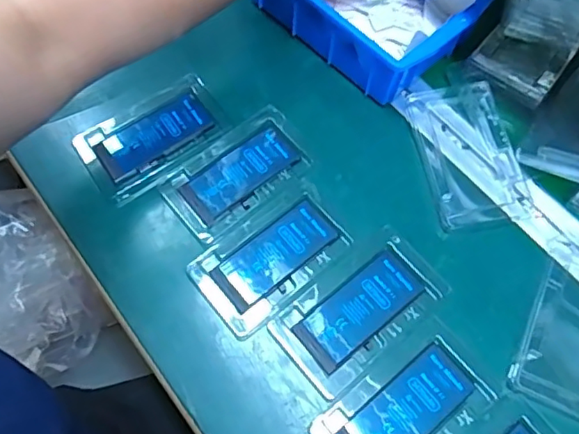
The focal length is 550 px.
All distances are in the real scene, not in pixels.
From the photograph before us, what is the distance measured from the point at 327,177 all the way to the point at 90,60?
20.7 centimetres

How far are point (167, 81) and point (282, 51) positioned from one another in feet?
0.37

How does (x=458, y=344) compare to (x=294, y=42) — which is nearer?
(x=458, y=344)

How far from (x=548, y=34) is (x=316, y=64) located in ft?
0.69

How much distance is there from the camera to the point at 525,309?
1.375 ft

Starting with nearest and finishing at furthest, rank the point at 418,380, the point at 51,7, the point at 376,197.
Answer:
the point at 51,7 < the point at 418,380 < the point at 376,197

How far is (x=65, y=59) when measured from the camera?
37.2 cm

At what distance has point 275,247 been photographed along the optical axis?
0.44 metres

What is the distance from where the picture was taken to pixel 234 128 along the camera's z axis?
0.48 metres

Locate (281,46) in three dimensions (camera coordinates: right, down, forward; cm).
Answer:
(-0.8, -16.5, 53.0)

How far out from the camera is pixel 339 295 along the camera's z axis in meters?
0.42

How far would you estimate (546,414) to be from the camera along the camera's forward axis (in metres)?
0.39

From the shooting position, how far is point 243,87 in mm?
512

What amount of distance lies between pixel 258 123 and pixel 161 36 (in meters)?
0.11

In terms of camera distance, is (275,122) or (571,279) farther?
(275,122)

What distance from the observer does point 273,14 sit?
53.3cm

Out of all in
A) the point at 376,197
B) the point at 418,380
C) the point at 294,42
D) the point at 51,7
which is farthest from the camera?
the point at 294,42

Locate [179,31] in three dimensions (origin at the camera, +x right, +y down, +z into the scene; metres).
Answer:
(-0.086, -0.145, 0.429)

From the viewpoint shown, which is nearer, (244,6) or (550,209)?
(550,209)

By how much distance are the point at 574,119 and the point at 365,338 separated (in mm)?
284

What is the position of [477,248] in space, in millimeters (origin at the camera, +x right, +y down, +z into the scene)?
(148, 25, 439)

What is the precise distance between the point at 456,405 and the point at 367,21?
1.099 ft

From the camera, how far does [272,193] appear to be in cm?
45.9
